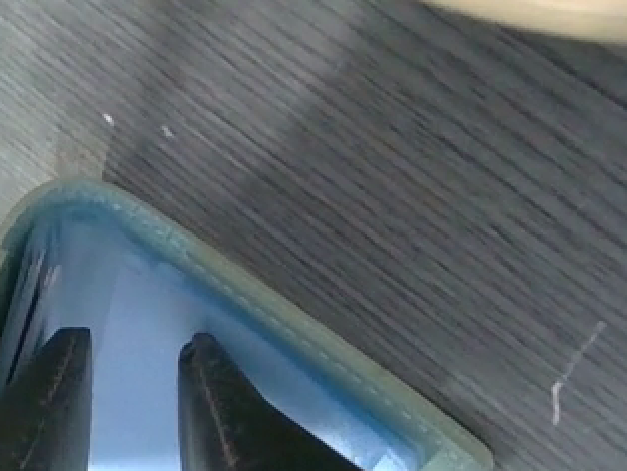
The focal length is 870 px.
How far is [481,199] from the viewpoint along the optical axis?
11.1cm

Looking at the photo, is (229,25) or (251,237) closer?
(229,25)

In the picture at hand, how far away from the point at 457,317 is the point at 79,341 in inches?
2.22

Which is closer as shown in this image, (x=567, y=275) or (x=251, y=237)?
(x=567, y=275)

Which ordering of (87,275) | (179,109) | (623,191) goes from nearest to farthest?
(623,191) < (179,109) < (87,275)

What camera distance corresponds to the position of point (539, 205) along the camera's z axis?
0.11 meters

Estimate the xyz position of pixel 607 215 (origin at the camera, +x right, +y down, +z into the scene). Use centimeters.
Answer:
(3.2, -0.2, 10.4)

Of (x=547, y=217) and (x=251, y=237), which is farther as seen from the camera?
(x=251, y=237)

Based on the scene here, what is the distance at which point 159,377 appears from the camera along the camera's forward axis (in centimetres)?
16.6

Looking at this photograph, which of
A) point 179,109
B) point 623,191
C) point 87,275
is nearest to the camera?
point 623,191

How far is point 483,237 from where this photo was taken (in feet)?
0.37

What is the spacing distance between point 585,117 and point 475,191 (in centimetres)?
1.7

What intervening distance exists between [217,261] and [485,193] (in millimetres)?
49

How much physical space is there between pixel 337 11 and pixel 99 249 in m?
0.07

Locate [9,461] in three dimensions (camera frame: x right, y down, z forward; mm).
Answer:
(-30, 23, 82)

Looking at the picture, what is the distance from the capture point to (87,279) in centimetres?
15.8

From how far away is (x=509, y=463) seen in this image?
136 mm

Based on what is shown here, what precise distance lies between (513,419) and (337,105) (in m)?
0.05

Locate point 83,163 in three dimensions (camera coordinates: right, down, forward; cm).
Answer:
(-4.0, -1.3, 14.6)

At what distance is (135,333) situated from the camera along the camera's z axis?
161 millimetres

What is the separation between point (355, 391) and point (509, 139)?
0.05 m

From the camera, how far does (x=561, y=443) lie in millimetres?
128

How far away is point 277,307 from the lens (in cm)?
14.1
